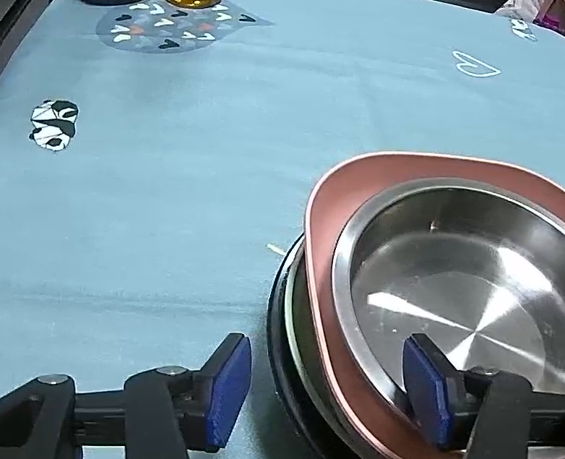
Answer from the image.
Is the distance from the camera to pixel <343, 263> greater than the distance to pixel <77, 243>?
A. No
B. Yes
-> A
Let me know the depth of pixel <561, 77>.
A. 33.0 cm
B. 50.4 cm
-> B
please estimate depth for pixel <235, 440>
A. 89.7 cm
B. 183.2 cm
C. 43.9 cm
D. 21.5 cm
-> D
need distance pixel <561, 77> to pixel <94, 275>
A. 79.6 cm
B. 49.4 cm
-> B
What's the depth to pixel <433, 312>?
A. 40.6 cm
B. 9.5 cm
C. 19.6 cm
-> C
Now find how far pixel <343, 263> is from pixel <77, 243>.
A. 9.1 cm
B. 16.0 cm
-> B
